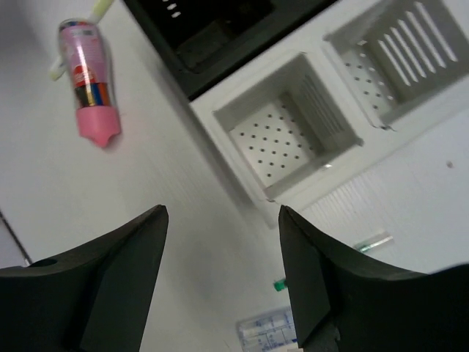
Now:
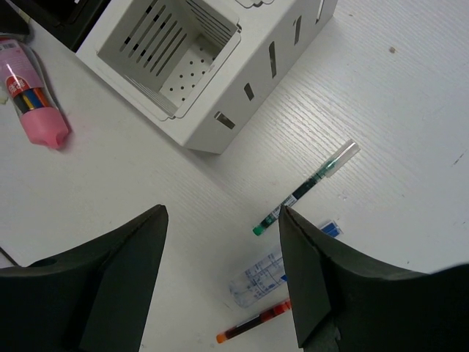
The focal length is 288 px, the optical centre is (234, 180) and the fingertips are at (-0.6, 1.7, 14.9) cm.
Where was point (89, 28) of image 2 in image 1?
[212, 83]
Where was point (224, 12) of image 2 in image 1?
[348, 116]
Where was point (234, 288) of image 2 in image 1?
[243, 335]
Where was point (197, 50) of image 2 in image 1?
[279, 106]
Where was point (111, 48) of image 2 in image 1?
[225, 108]
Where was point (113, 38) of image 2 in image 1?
[232, 103]
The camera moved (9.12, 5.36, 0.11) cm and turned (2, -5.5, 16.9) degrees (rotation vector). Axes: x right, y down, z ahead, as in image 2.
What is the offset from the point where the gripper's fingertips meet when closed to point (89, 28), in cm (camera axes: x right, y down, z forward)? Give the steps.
In image 1: (212, 83)
Lens distortion: small
Without the rotation = (212, 83) rotated by (-2, 5.5, -16.9) degrees = (214, 101)
Parallax in x = 214 - 89 = 125 px
Pixels from centre = 214 - 234 = -20 px
Depth = (focal length * move right - pixels from centre * move ahead) / parallax = (288 * 9.12 - (-20) * 0.11) / 125 = (2626.56 - (-2.2)) / 125 = 2628.76 / 125 = 21.0 cm
Right of the camera: about -10.8 cm
Down from the camera: about -11.2 cm
From the fingertips = (right, down, depth) - fingertips = (-10.8, -11.2, 21.0) - (-0.6, 1.7, 14.9) = (-10.2, -12.9, 6.1) cm
Between the fingers? no
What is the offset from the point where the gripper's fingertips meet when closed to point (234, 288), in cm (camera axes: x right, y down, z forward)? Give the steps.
In image 1: (243, 335)
Lens distortion: small
Without the rotation = (243, 335) rotated by (-2, 5.5, -16.9) degrees = (319, 337)
Parallax in x = 319 - 234 = 85 px
Pixels from centre = 319 - 234 = 85 px
Depth = (focal length * move right - pixels from centre * move ahead) / parallax = (288 * 9.12 - 85 * 0.11) / 85 = (2626.56 - 9.35) / 85 = 2617.21 / 85 = 30.8 cm
Right of the camera = (x - centre x) * depth / focal length = (234 - 234) * 30.8 / 288 = 0.0 cm
Down from the camera = (y - centre y) * depth / focal length = (288 - 180) * 30.8 / 288 = 11.6 cm
From the fingertips = (right, down, depth) - fingertips = (0.0, 11.6, 30.8) - (-0.6, 1.7, 14.9) = (0.6, 9.9, 15.9) cm
Between the fingers? no
